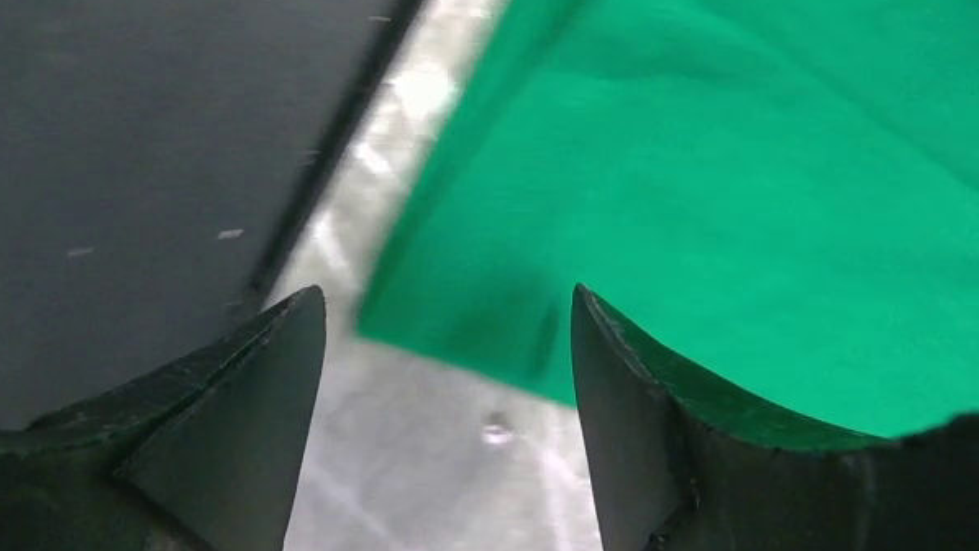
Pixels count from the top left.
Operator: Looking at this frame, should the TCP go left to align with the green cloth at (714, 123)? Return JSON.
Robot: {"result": false}
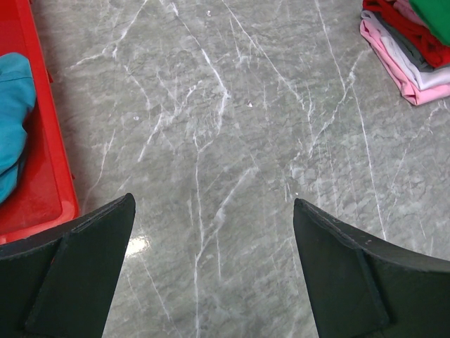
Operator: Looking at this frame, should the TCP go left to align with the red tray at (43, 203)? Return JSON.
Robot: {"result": true}
